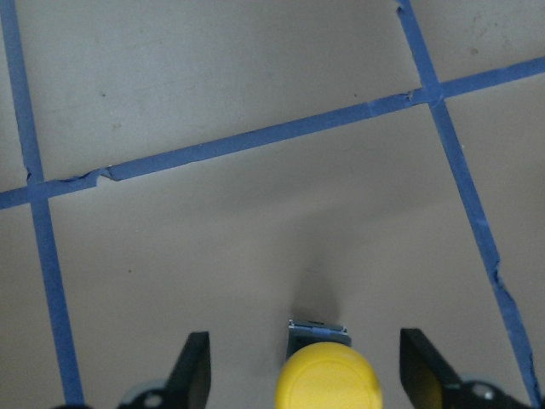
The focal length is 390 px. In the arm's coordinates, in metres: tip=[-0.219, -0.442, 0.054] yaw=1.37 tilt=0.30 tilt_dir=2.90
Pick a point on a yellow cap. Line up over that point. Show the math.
Yellow cap: pixel (326, 375)
Spot straight below the gripper: (304, 350)
Gap right in the picture ≈ 0.008 m
Gap up in the picture ≈ -0.008 m
Picture right, in the arm's axes = (cos(yaw), sin(yaw)) = (cos(1.37), sin(1.37)) = (0.199, 0.980)
Picture up, in the arm's axes = (-sin(yaw), cos(yaw)) = (-0.980, 0.199)
Move = gap right * picture right + gap up * picture up = 0.008 * (0.199, 0.980) + (-0.008) * (-0.980, 0.199) = (0.009, 0.006) m
Target = tip + move = (-0.219, -0.442) + (0.009, 0.006) = (-0.210, -0.436) m
Length of the move = sqrt(0.009^2 + 0.006^2) = 0.011 m
Lined up to begin with (within 0.02 m)? 0.011 < 0.02, so yes
